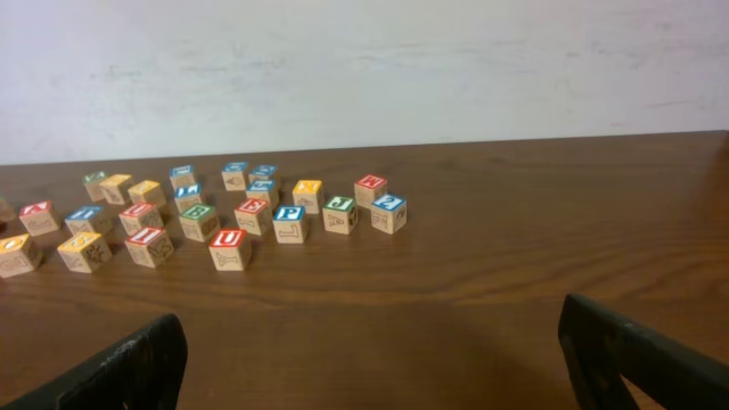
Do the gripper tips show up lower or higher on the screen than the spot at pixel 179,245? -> Lower.
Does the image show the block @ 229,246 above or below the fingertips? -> Above.
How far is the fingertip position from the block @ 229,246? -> 29.4cm.
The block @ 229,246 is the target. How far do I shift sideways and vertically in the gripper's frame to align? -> 12.9cm to the left, 11.7cm down.
